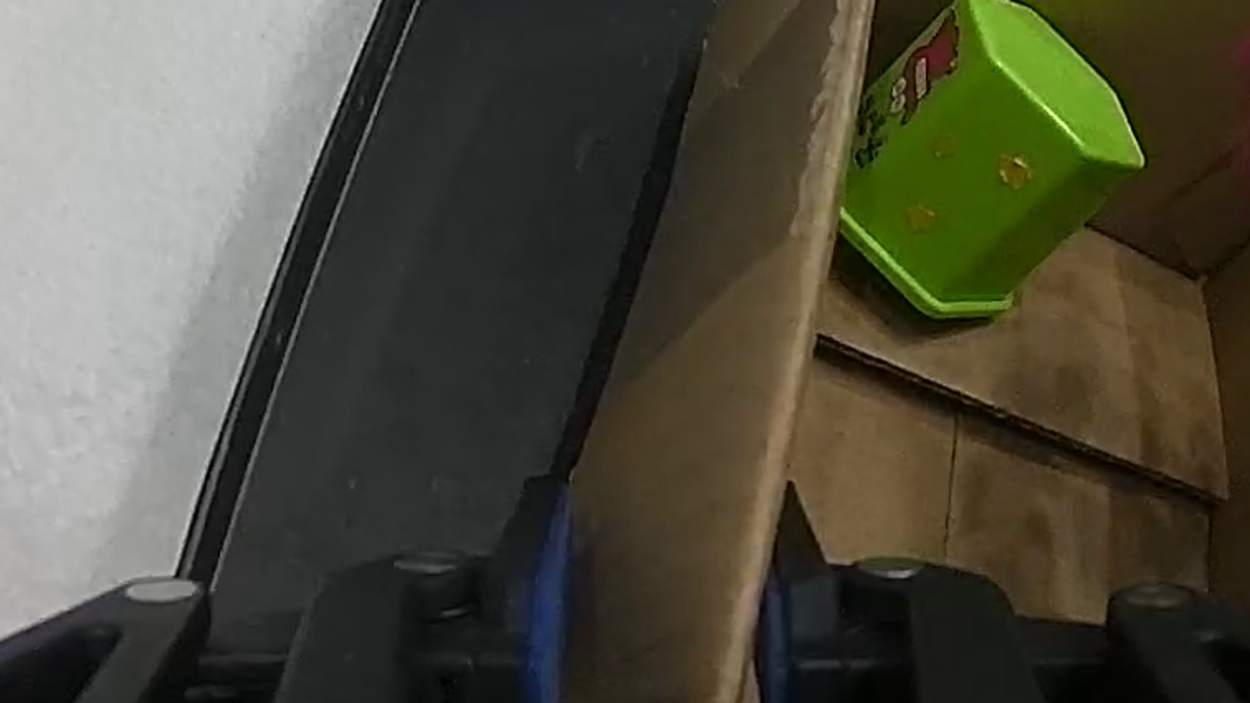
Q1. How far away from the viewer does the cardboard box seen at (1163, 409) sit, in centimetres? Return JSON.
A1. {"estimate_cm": 27}

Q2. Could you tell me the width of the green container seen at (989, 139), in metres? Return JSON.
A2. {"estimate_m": 0.06}

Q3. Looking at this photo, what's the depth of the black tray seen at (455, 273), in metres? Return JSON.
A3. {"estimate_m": 0.24}

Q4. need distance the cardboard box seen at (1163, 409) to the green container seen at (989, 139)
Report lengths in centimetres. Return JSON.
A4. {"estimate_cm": 9}

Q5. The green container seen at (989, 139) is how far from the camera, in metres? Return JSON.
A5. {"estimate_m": 0.23}

